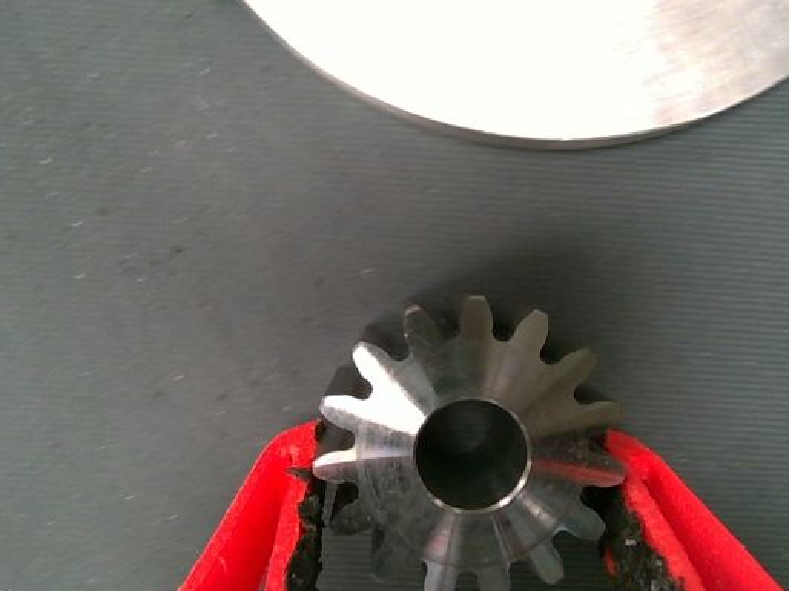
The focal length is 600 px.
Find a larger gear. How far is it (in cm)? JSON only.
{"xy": [472, 459], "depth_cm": 8.2}
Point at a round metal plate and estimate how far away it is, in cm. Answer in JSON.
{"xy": [536, 33], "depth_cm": 9.7}
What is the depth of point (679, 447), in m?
0.109
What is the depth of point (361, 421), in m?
0.081
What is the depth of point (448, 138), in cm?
10.5
